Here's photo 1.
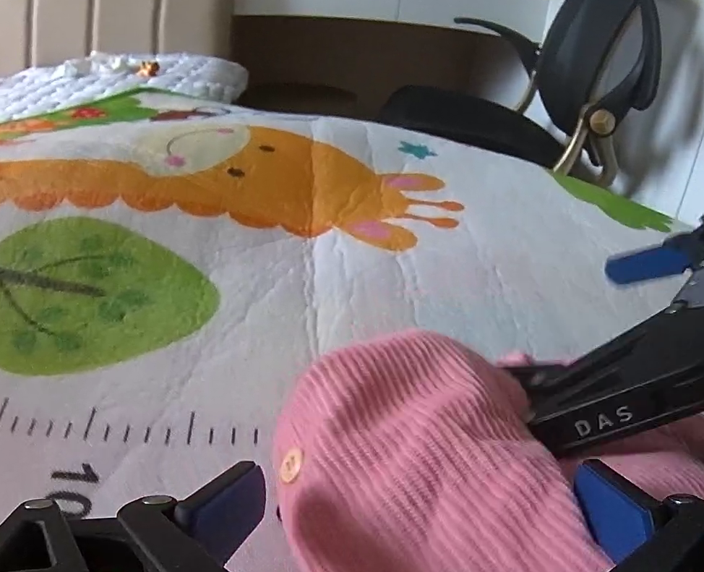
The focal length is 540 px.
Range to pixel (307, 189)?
approximately 18.0 inches

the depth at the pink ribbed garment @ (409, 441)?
approximately 5.9 inches

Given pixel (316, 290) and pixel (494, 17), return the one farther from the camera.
pixel (494, 17)

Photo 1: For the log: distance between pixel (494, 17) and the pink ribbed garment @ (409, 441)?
approximately 61.1 inches

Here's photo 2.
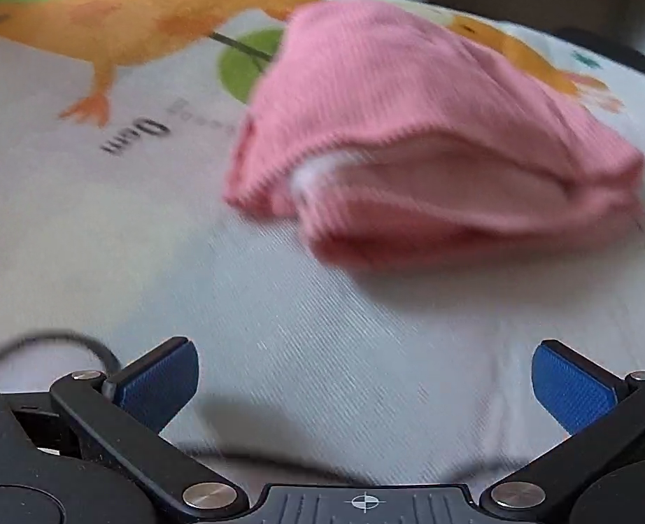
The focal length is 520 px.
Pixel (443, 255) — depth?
approximately 8.4 inches

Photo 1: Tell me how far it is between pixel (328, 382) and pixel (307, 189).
approximately 12.1 inches

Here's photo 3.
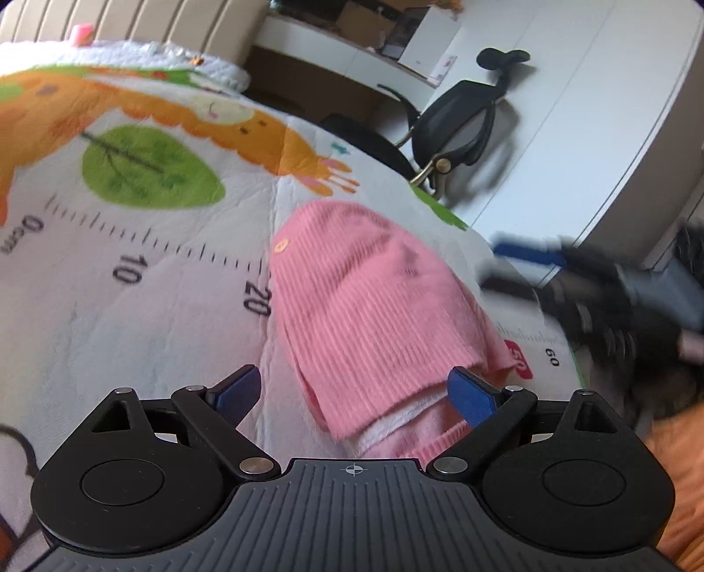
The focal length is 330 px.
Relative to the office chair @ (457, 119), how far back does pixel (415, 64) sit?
approximately 15.7 inches

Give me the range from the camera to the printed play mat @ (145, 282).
approximately 7.6 inches

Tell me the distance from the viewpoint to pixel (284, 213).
approximately 13.3 inches

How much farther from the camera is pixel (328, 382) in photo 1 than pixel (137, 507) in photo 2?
4.4 inches

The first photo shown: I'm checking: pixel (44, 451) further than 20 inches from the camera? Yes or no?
no

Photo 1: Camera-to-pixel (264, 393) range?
approximately 10.0 inches

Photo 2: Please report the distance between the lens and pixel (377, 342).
approximately 7.3 inches

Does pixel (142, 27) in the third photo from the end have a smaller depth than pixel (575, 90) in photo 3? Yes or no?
no

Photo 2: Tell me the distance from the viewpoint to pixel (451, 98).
approximately 8.9 inches

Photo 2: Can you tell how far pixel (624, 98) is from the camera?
approximately 18.6 inches

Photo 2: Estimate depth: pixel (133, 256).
approximately 8.1 inches

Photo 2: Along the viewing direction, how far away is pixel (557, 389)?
approximately 4.8 inches

